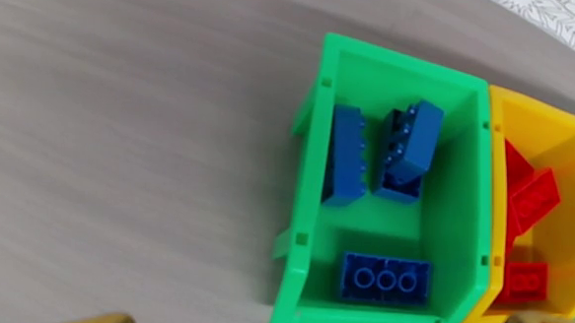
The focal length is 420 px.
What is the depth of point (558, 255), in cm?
28.9
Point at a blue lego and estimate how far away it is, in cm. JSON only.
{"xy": [382, 280], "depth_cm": 26.9}
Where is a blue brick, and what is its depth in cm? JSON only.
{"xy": [411, 141], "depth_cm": 26.2}
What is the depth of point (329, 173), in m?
0.272
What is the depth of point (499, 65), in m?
0.385
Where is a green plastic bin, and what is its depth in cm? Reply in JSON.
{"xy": [442, 229], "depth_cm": 27.2}
